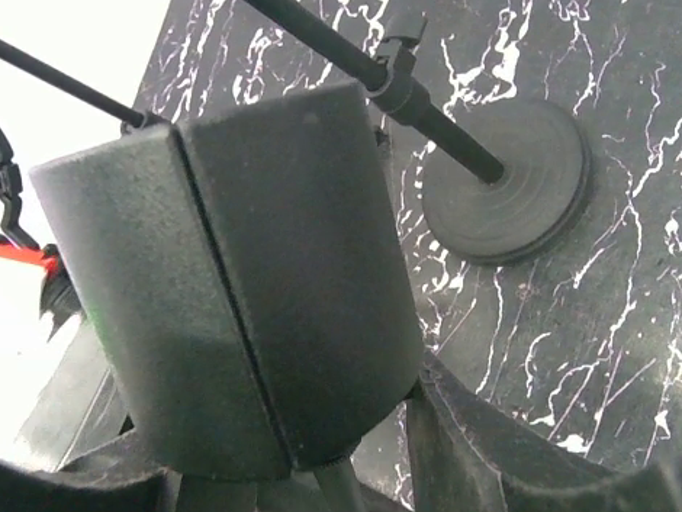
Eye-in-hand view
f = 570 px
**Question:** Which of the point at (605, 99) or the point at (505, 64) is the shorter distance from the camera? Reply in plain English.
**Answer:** It looks like the point at (605, 99) is nearer.

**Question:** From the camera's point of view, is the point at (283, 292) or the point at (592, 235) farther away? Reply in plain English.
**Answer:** The point at (592, 235), I'd say.

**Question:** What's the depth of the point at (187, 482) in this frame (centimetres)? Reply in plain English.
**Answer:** Around 6.9 cm.

